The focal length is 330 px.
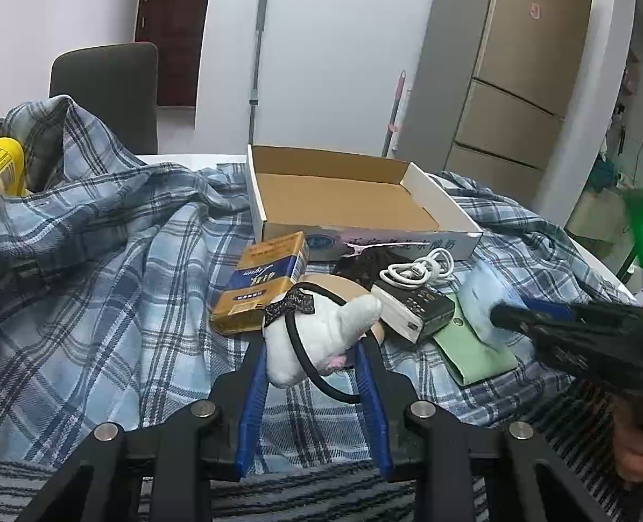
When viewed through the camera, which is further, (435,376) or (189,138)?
(189,138)

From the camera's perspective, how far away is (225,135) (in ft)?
4.464

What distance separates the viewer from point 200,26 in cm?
281.3

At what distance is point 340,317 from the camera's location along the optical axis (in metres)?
0.116

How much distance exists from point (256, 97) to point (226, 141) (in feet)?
0.811

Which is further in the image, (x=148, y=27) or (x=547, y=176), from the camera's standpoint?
(x=148, y=27)

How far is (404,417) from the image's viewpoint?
76mm

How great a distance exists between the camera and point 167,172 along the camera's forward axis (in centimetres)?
28.2

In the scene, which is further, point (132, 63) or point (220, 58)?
point (220, 58)

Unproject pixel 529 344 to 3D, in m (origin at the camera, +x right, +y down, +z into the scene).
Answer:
(0.190, 0.076, 0.252)

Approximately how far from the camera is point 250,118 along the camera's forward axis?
1.323 m

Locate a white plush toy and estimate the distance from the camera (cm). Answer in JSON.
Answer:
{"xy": [318, 339], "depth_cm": 11.5}

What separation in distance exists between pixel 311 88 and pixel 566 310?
1.377 meters

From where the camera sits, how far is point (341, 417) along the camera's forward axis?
181 millimetres

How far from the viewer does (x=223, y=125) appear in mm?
1330

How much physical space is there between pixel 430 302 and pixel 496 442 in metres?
0.168

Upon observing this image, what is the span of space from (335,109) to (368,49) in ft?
1.055

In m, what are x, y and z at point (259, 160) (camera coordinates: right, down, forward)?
(-0.080, -0.130, 0.409)
